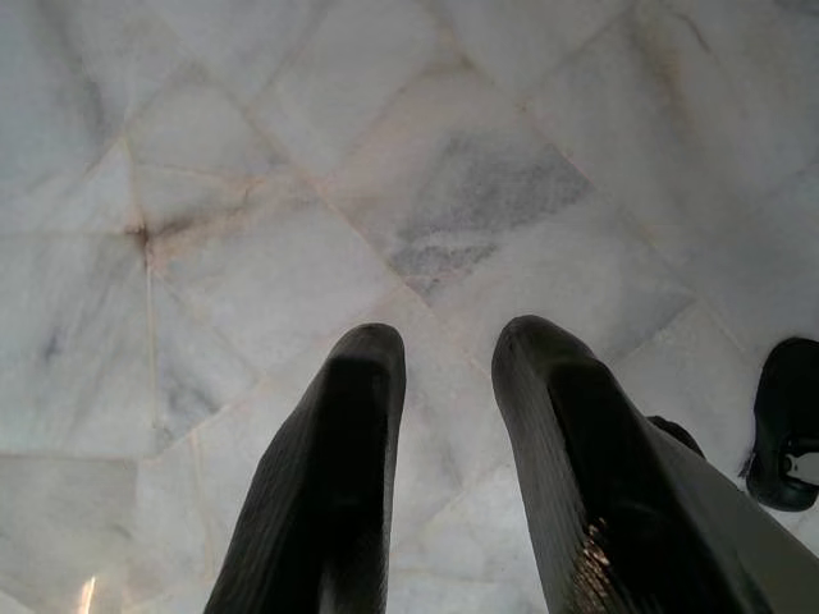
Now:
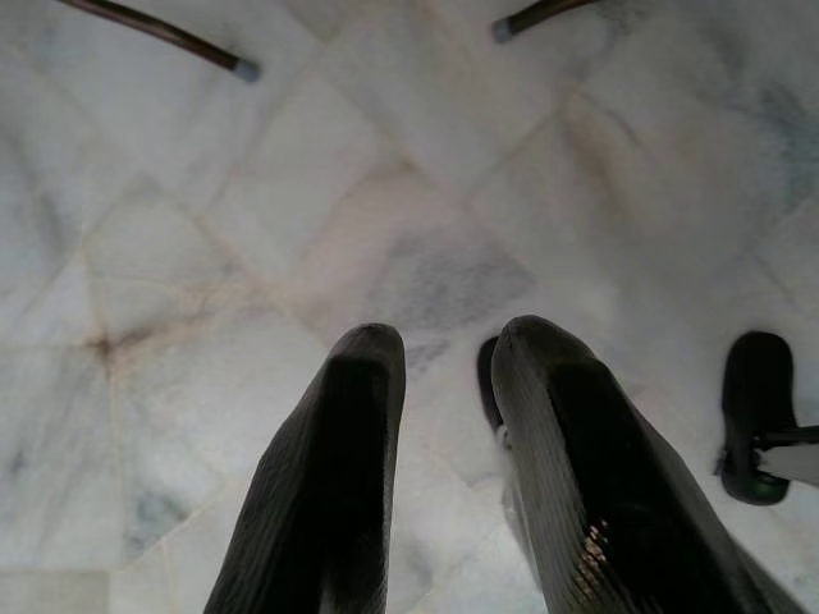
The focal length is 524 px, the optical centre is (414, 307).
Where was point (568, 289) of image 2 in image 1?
[623, 197]
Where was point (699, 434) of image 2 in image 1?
[745, 350]
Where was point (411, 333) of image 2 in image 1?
[459, 233]
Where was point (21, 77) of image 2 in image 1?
out of view
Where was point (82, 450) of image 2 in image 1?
[116, 339]
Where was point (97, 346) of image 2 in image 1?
[137, 234]
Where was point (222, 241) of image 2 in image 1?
[269, 132]
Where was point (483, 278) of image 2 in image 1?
[536, 181]
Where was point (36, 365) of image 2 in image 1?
[73, 251]
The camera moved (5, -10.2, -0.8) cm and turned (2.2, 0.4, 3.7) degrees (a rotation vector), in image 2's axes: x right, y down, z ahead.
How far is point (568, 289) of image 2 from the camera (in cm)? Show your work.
Match in image 1: (623, 197)
Lens distortion: small
With the camera's turn undone = (623, 197) rotated by (-2.2, -0.4, -3.7) degrees = (610, 205)
Parallax in y = 205 - 289 = -84 px
Pixels from centre = 205 - 307 = -102 px
Depth = (focal length · move down - pixels from centre · move ahead) / parallax = (524 · (-10.2) - (-102) · (-0.8)) / (-84) = (-5344.8 - 81.6) / (-84) = -5426.4 / (-84) = 64.6 cm
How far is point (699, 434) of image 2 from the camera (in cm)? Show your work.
Match in image 1: (745, 350)
Lens distortion: small
With the camera's turn undone = (745, 350) rotated by (-2.2, -0.4, -3.7) degrees = (744, 349)
Parallax in y = 349 - 434 = -85 px
Pixels from centre = 349 - 307 = 42 px
Depth = (focal length · move down - pixels from centre · move ahead) / parallax = (524 · (-10.2) - 42 · (-0.8)) / (-85) = (-5344.8 - (-33.6)) / (-85) = -5311.2 / (-85) = 62.5 cm
